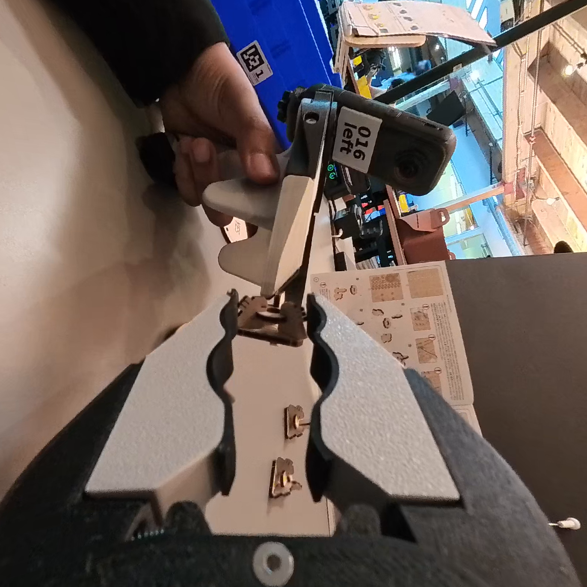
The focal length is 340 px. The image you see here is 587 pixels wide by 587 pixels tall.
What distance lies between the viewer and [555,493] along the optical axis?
35.0 centimetres

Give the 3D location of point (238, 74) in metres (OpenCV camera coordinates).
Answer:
(-0.036, -0.133, 0.228)

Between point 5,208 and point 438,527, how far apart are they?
186mm

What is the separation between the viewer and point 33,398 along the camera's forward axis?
12.7 centimetres

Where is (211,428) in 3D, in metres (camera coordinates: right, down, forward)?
(-0.018, 0.030, 0.072)

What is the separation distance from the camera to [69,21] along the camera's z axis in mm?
220

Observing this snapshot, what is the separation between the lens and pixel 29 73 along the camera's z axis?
0.178 m

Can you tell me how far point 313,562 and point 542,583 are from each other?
3.4 centimetres

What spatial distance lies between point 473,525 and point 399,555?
0.056ft

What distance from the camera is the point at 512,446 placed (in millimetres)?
377

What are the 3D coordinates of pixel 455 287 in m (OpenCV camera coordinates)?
(0.221, -0.001, 0.494)

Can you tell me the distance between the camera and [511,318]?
465 mm

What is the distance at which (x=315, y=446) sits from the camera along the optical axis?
0.229 feet

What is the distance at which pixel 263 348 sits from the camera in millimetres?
315

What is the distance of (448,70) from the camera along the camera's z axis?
153.9cm
